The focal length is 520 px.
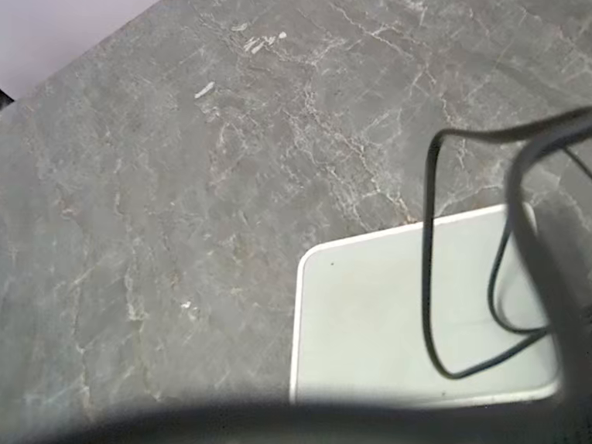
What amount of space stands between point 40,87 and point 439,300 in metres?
0.47

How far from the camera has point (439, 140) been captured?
0.26 metres

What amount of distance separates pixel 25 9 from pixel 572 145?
0.52m

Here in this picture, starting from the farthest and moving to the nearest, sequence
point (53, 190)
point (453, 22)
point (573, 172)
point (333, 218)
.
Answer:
point (53, 190), point (453, 22), point (333, 218), point (573, 172)

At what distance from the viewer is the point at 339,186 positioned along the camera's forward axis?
281 mm

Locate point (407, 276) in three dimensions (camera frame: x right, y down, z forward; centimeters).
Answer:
(4.6, 2.0, 21.2)

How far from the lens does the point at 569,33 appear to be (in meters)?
0.25

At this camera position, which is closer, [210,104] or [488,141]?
[488,141]

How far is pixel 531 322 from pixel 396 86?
157 mm

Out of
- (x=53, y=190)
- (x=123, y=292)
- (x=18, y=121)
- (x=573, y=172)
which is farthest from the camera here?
(x=18, y=121)

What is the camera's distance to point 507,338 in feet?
0.60

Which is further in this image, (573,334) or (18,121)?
(18,121)

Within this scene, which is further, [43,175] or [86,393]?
[43,175]

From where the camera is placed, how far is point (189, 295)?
298 millimetres

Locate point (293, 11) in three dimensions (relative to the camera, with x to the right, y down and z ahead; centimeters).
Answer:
(0.0, -14.9, 37.8)

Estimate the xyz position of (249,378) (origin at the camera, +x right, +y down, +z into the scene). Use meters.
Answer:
(-0.020, 0.067, 0.255)

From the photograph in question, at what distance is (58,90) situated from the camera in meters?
0.50

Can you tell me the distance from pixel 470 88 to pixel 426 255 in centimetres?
10.5

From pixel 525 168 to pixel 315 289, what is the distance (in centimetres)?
10.4

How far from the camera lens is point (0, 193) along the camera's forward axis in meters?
0.46

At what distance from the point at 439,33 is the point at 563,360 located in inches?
7.62

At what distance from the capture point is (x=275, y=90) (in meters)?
0.35

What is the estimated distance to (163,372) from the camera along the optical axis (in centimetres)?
28.2
